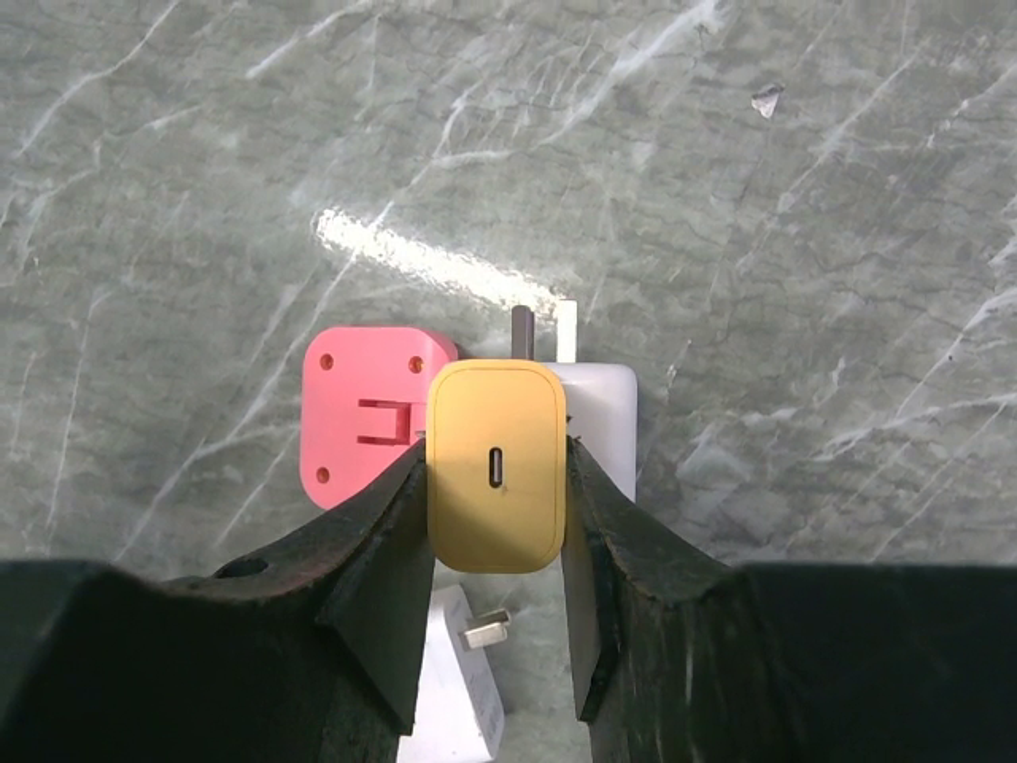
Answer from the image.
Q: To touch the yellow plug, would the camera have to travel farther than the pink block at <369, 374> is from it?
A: No
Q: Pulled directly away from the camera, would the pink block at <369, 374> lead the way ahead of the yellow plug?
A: Yes
